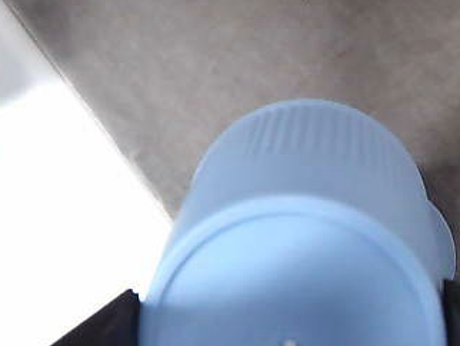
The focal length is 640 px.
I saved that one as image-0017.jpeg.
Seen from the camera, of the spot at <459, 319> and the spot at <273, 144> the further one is the spot at <273, 144>.
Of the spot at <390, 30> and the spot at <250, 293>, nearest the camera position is the spot at <250, 293>.
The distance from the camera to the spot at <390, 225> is 0.115 m.
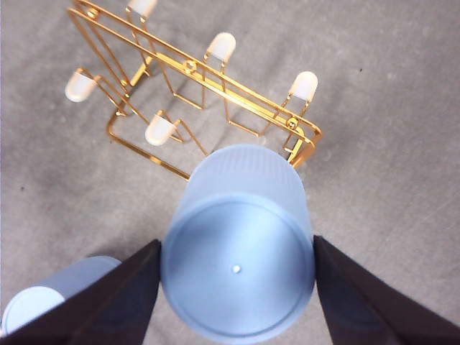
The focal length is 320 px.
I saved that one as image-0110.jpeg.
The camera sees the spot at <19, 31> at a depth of 0.438 m.
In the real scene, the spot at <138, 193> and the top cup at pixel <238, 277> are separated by 0.310 m, point to point.
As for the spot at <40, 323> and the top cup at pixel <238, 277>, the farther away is the top cup at pixel <238, 277>.
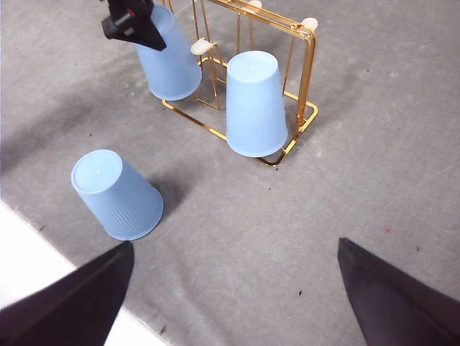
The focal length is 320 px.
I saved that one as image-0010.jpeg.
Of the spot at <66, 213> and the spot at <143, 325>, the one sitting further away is the spot at <66, 213>.
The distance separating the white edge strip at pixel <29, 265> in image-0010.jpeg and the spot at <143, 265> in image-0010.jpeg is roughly 0.150 m.
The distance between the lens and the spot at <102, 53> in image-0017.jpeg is 0.425 m.
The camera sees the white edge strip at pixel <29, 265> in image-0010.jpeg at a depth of 0.414 m.
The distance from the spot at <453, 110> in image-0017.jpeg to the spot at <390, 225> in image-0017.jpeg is 0.269 m.
